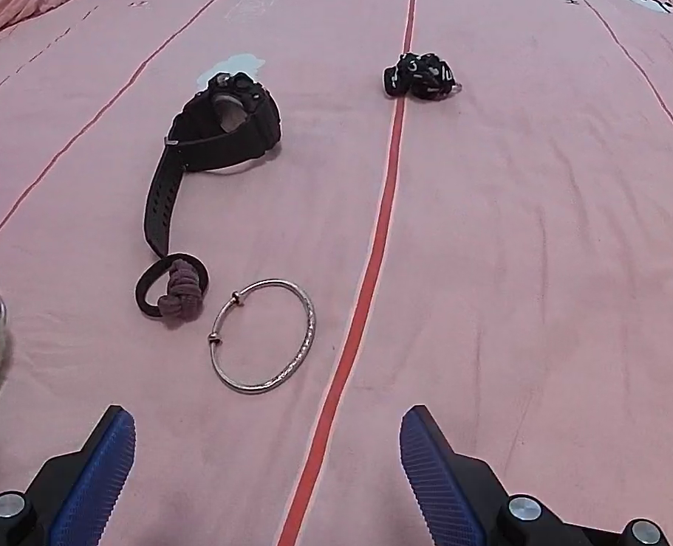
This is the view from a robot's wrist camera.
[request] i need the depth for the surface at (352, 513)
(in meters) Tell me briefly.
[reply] 0.144 m.
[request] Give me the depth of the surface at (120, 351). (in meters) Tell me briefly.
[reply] Close to 0.189 m.
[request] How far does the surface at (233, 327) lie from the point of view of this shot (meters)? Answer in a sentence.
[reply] The camera is 0.196 m from the surface at (233, 327).
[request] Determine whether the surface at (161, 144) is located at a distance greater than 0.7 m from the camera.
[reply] No.
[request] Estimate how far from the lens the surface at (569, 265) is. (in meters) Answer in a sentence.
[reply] I'd say 0.208 m.
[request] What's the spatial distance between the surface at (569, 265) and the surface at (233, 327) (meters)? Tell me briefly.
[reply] About 0.167 m apart.
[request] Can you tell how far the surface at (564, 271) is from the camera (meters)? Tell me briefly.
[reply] Roughly 0.206 m from the viewpoint.
